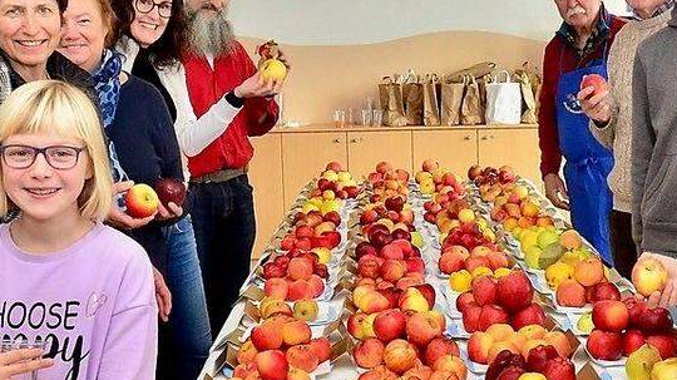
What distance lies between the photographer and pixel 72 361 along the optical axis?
181 centimetres

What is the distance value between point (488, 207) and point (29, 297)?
2.66 metres

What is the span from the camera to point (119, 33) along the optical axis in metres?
3.61

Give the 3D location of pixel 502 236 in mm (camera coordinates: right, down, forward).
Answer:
(517, 146, 3528)

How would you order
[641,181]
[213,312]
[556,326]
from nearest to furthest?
[556,326] → [641,181] → [213,312]

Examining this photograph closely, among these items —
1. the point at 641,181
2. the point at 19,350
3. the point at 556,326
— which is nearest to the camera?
the point at 19,350

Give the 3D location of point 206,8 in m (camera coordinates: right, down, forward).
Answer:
(-0.47, -0.66, 4.22)

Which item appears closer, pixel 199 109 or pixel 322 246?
pixel 322 246

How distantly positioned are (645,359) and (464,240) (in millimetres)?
1217

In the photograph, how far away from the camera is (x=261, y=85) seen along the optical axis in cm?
342

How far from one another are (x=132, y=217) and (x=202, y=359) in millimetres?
886

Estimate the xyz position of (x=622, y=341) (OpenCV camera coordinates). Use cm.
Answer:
(58, 31, 223)

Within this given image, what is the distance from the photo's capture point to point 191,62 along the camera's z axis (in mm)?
4175

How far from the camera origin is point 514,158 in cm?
716

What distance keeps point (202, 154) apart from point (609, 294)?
1.97 metres

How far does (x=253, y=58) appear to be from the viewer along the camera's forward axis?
769cm

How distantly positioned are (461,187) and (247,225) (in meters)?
0.95

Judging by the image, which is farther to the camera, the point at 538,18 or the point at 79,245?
the point at 538,18

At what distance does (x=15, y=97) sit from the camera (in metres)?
1.82

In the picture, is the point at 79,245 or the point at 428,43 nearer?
the point at 79,245

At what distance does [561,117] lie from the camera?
493cm

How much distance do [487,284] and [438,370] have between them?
1.67 ft

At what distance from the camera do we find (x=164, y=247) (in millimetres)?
3268
